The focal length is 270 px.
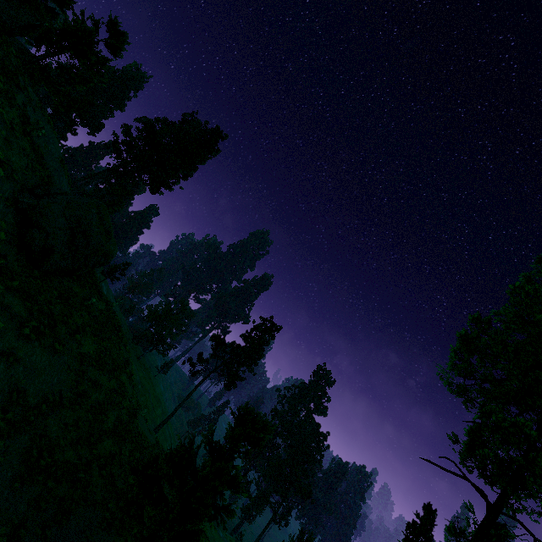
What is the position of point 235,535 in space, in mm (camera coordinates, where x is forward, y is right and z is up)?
(71188, -9232, -69519)

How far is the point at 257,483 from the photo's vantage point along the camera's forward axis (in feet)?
231

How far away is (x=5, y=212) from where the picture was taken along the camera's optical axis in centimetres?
1069

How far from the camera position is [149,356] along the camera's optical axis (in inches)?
3091

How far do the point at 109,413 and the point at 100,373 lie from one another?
2.30 m

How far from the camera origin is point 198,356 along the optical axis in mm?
43375

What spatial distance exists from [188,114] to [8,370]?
6207cm

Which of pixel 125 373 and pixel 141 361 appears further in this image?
pixel 141 361

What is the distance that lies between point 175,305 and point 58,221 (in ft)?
172

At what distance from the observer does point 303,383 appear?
2923 inches

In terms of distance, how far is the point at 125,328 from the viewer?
194ft

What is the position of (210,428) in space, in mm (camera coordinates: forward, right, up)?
(12094, -2702, -7011)

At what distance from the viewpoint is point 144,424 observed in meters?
29.6

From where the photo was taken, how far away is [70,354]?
41.2 feet

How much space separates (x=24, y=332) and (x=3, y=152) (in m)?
7.16

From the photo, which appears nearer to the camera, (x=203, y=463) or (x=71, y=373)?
(x=203, y=463)

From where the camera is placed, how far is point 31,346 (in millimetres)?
10234

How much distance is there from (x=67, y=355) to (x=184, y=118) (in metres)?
59.4

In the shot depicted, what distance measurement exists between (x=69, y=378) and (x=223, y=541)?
1350 inches

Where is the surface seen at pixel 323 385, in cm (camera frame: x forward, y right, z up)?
(7181, 1380, -3041)

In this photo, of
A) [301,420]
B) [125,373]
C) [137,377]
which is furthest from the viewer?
[301,420]

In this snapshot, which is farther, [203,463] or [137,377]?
[137,377]

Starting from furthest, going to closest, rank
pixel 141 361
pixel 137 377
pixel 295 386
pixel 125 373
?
pixel 295 386 → pixel 141 361 → pixel 137 377 → pixel 125 373
